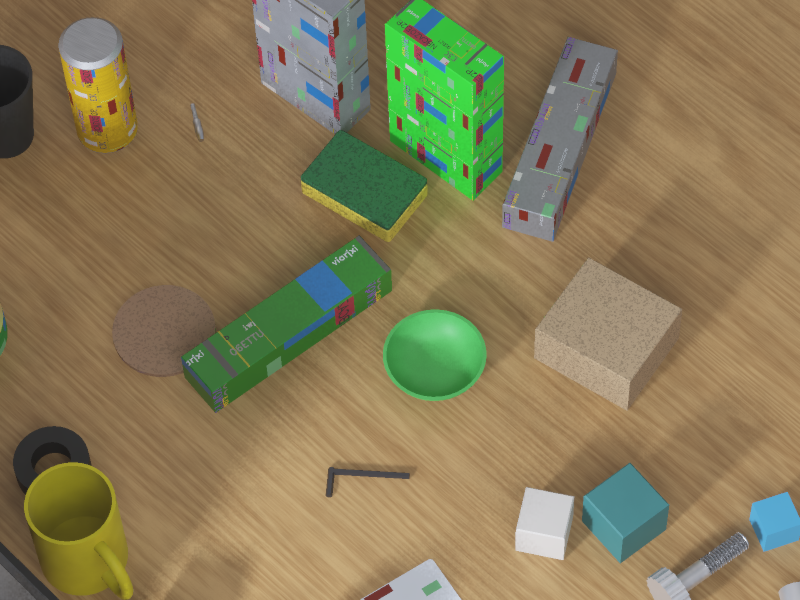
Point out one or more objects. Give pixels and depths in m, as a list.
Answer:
- plug (197, 124): 2.514 m
- block (625, 512): 2.273 m

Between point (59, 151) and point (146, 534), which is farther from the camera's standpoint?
point (59, 151)

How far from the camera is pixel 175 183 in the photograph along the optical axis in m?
2.492

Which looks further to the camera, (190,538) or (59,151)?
(59,151)

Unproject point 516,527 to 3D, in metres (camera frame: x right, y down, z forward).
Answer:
(0.091, 0.178, 2.279)

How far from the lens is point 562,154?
2.453m

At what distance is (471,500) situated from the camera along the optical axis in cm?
233.4

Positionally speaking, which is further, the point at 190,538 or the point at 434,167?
the point at 434,167

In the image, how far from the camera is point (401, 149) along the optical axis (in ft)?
8.218

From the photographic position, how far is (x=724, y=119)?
8.245 feet

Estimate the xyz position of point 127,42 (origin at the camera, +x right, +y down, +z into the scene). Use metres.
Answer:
(-0.240, -0.227, 2.568)

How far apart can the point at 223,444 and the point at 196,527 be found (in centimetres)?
7.7

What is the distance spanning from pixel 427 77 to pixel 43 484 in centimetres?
45.6

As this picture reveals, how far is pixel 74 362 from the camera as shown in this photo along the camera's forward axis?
2406 mm

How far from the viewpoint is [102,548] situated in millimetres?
2230

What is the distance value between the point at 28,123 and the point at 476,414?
0.464 meters

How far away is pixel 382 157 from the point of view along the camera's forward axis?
247.0 centimetres

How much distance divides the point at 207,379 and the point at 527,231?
12.08 inches
